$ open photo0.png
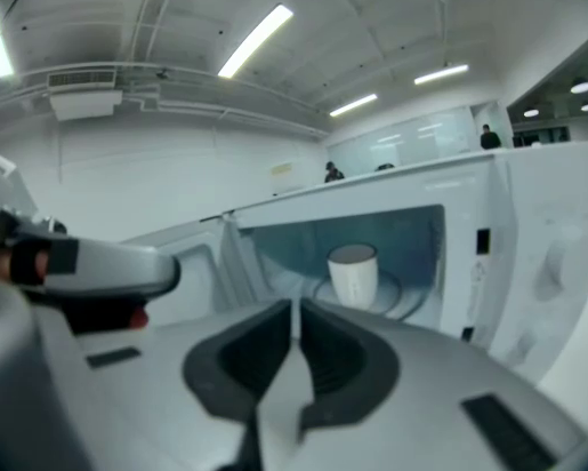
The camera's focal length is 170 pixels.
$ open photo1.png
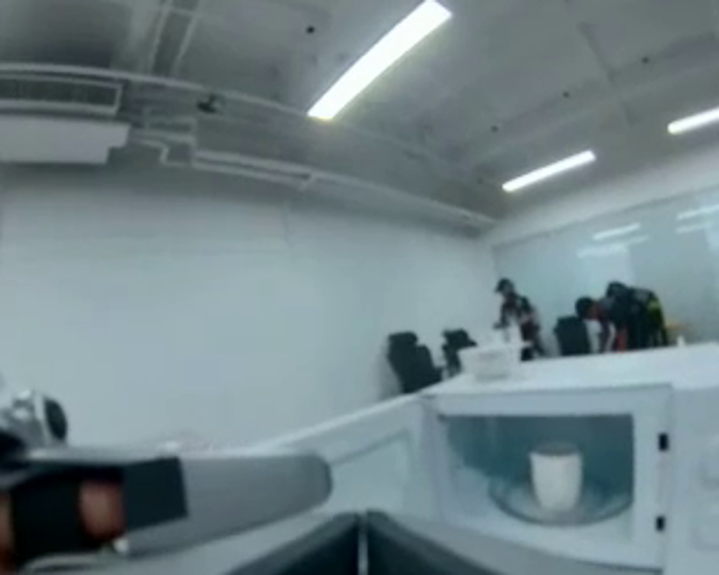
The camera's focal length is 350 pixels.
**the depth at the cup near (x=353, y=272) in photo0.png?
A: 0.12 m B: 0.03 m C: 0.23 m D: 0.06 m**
C

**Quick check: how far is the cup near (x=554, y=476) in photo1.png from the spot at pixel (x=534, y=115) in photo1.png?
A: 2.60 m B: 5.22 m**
B

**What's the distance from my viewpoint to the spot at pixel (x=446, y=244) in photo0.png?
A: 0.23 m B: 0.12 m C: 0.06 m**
B

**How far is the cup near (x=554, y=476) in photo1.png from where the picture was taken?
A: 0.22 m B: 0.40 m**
B

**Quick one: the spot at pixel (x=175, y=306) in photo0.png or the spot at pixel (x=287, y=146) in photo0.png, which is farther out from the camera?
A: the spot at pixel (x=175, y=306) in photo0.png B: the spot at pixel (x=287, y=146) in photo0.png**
B

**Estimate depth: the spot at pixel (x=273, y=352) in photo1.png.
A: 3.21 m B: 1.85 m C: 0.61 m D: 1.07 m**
A

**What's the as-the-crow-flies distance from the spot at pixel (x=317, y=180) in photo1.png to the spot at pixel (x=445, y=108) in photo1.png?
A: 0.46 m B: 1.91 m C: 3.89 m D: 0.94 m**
B

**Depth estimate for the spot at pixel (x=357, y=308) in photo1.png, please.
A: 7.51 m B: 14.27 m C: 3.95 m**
C

